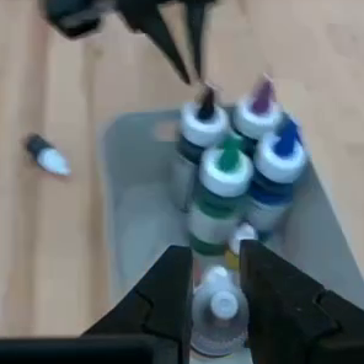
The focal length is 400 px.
how far away is the whitish cap at (219, 312) from the surface at (345, 176)
Give it in millimeters. Answer in JSON.
Answer: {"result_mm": 311}
What distance separates the surface at (129, 178) from the camera? Give it in millimeters. Answer in JSON.
Answer: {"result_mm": 327}
Estimate depth: the surface at (320, 68). Give it in millimeters. Answer in JSON.
Answer: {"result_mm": 452}
